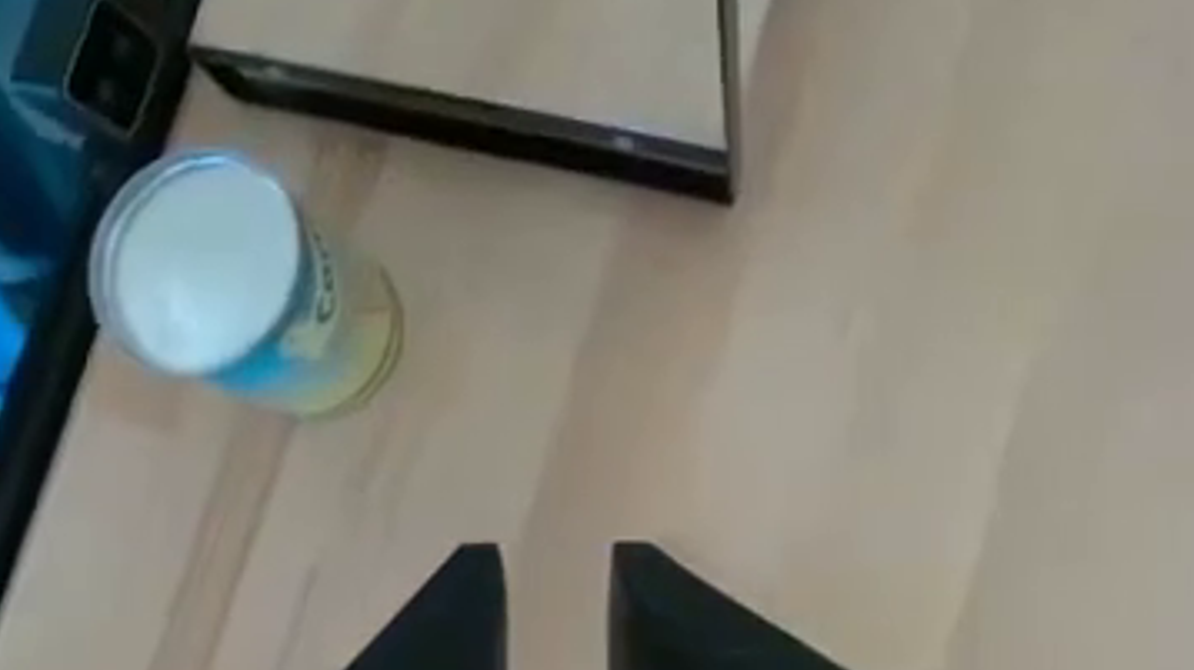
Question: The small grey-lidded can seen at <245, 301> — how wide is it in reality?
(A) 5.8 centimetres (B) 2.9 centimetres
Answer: (A) 5.8 centimetres

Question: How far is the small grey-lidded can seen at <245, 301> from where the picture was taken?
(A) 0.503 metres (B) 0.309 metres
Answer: (B) 0.309 metres

